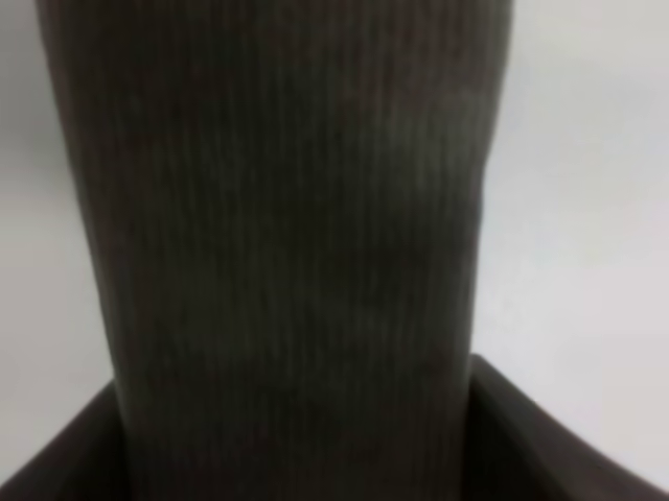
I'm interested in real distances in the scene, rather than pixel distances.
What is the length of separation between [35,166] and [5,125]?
0.012m

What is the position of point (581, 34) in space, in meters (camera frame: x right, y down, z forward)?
(0.060, -0.057, 0.161)

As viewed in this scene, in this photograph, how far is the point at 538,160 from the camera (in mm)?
172

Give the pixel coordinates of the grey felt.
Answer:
(294, 231)

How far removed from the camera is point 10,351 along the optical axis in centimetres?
18.4

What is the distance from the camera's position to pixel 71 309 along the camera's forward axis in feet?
0.592

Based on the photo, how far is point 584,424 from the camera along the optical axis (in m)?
0.204

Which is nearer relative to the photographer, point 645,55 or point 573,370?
point 645,55

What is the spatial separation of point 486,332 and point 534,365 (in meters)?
0.019

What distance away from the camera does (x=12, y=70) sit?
15.7cm

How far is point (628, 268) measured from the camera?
18.6 centimetres

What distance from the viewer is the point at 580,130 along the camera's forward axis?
0.170m

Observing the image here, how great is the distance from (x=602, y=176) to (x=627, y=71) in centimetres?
2.8

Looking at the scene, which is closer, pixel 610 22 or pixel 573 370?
pixel 610 22

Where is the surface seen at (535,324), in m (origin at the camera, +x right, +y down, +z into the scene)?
(0.058, 0.018, 0.191)

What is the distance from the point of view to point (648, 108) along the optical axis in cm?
16.9

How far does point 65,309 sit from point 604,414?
0.165 meters

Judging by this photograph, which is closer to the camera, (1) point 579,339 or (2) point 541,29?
(2) point 541,29
